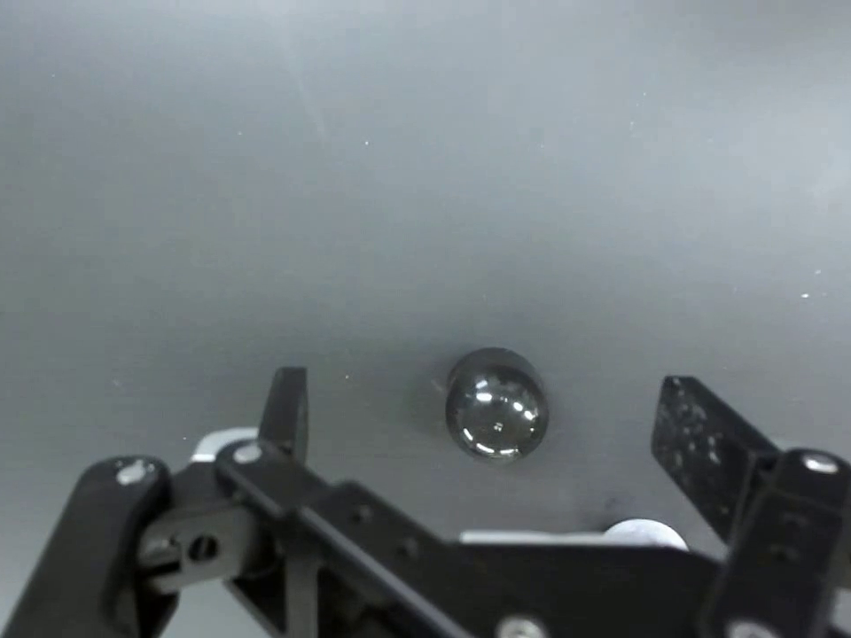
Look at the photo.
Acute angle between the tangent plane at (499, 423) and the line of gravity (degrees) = 82
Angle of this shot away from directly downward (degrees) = 12
